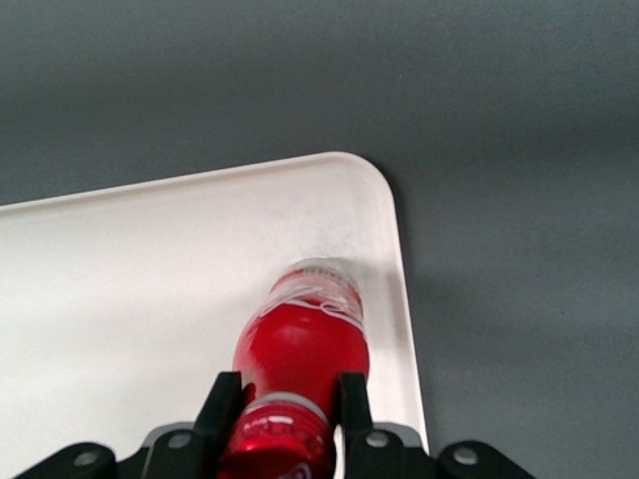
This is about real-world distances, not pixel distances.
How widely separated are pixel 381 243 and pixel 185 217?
12.2 cm

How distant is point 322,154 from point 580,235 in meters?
0.16

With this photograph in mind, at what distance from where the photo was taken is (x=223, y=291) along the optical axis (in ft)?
1.03

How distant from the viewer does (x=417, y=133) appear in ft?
0.99

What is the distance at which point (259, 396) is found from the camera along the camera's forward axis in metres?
0.14

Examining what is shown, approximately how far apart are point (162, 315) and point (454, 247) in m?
0.19

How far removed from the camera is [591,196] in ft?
0.96

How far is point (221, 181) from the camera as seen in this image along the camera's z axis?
0.31m

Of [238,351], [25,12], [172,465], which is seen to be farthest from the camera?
[25,12]

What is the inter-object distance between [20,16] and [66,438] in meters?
0.28

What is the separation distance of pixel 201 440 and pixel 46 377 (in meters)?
0.27

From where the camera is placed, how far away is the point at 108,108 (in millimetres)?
317

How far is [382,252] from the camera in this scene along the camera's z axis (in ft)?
1.00

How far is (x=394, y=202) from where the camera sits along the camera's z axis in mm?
304

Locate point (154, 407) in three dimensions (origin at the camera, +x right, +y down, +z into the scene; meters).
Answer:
(-0.105, 0.107, 0.321)

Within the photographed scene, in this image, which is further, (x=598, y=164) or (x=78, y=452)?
(x=598, y=164)

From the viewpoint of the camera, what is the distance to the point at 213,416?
124mm

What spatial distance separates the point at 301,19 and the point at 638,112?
0.20m

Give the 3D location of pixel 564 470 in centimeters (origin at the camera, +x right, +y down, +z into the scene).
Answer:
(14.5, 13.7, 30.2)

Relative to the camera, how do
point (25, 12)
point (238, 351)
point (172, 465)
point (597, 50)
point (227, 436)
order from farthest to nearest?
point (25, 12)
point (597, 50)
point (238, 351)
point (227, 436)
point (172, 465)

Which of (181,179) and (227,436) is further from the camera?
(181,179)

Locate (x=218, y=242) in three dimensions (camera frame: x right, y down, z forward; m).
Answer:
(-0.063, 0.002, 0.313)

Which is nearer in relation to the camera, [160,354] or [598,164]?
[598,164]
